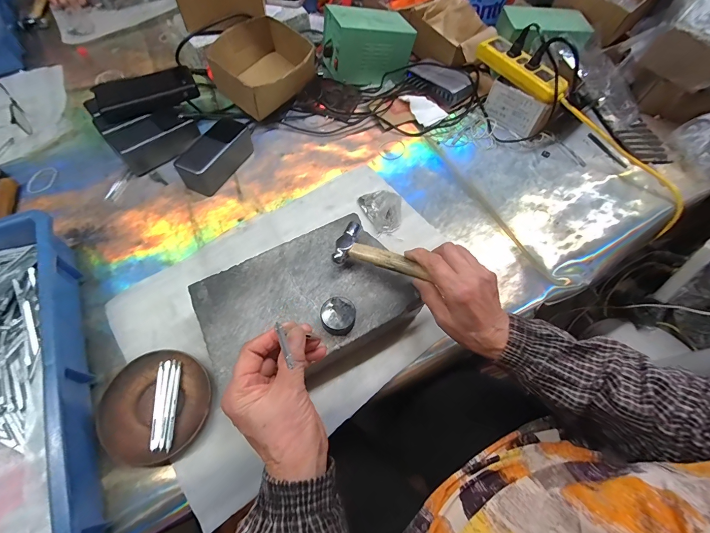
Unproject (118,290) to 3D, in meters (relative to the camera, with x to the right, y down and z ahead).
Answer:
(-0.316, 0.032, 0.425)

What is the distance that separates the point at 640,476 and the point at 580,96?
0.59 m

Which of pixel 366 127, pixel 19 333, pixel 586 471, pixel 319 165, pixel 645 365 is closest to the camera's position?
pixel 586 471

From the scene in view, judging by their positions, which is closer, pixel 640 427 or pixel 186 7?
pixel 640 427

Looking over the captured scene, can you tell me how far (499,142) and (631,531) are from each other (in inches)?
23.11

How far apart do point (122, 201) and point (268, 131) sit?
0.896 ft

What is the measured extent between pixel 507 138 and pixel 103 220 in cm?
71.5

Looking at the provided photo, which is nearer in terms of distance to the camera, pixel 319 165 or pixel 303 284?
pixel 303 284

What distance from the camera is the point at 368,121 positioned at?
61.7 cm

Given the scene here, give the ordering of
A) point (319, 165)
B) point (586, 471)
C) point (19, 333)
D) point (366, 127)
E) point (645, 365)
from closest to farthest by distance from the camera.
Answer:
point (586, 471) < point (645, 365) < point (19, 333) < point (319, 165) < point (366, 127)

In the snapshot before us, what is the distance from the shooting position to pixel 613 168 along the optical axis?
599mm

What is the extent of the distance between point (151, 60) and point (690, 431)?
1028 mm

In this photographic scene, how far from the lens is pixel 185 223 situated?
0.48 m

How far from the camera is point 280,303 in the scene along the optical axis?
0.37 meters

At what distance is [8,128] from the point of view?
561 mm

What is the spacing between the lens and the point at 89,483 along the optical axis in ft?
0.97

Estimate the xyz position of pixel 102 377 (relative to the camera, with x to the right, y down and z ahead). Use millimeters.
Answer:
(-297, 131, 373)

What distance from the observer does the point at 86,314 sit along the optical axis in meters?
0.41

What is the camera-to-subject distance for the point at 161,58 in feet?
2.29

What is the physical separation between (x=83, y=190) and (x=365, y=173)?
18.18 inches

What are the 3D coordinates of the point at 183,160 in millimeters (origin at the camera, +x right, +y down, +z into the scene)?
(-260, -161, 486)

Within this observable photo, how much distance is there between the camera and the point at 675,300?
979 mm

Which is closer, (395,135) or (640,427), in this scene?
(640,427)
